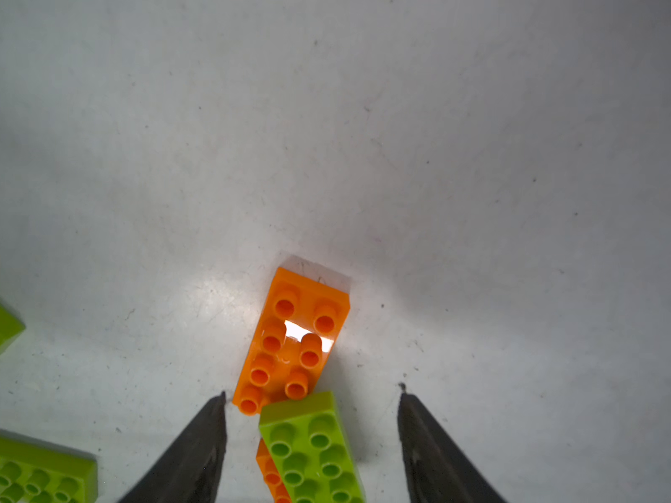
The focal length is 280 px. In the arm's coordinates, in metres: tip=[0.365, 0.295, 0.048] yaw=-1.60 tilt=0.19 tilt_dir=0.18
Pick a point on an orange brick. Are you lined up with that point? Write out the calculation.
Orange brick: at (305, 311)
Where the gripper would land: (319, 370)
Offset right in the picture ≈ -0.007 m
Offset up in the picture ≈ 0.023 m
Picture right, in the arm's axes = (cos(yaw), sin(yaw)) = (cos(-1.60), sin(-1.60)) = (-0.029, -1.000)
Picture up, in the arm's axes = (-sin(yaw), cos(yaw)) = (1.000, -0.029)
Move = offset right * picture right + offset up * picture up = -0.007 * (-0.029, -1.000) + 0.023 * (1.000, -0.029) = (0.023, 0.006) m
New position = tip + move = (0.365, 0.295) + (0.023, 0.006) = (0.388, 0.301) m
Distance to move = sqrt(0.023^2 + 0.006^2) = 0.024 m
Lined up (within 0.02 m)? 0.024 >= 0.02, so no
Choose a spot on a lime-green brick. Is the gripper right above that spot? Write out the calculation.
Lime-green brick: at (302, 430)
Where the gripper would land: (319, 370)
Offset right in the picture ≈ -0.006 m
Offset up in the picture ≈ -0.022 m
Picture right, in the arm's axes = (cos(yaw), sin(yaw)) = (cos(-1.60), sin(-1.60)) = (-0.029, -1.000)
Picture up, in the arm's axes = (-sin(yaw), cos(yaw)) = (1.000, -0.029)
Move = offset right * picture right + offset up * picture up = -0.006 * (-0.029, -1.000) + (-0.022) * (1.000, -0.029) = (-0.022, 0.007) m
New position = tip + move = (0.365, 0.295) + (-0.022, 0.007) = (0.343, 0.302) m
Distance to move = sqrt((-0.022)^2 + 0.007^2) = 0.023 m
Lined up (within 0.02 m)? 0.023 >= 0.02, so no
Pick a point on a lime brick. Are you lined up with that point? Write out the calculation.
Lime brick: at (17, 470)
Where the gripper would land: (319, 370)
Offset right in the picture ≈ -0.164 m
Offset up in the picture ≈ -0.075 m
Picture right, in the arm's axes = (cos(yaw), sin(yaw)) = (cos(-1.60), sin(-1.60)) = (-0.029, -1.000)
Picture up, in the arm's axes = (-sin(yaw), cos(yaw)) = (1.000, -0.029)
Move = offset right * picture right + offset up * picture up = -0.164 * (-0.029, -1.000) + (-0.075) * (1.000, -0.029) = (-0.070, 0.166) m
New position = tip + move = (0.365, 0.295) + (-0.070, 0.166) = (0.295, 0.461) m
Distance to move = sqrt((-0.070)^2 + 0.166^2) = 0.180 m
Lined up (within 0.02 m)? 0.180 >= 0.02, so no
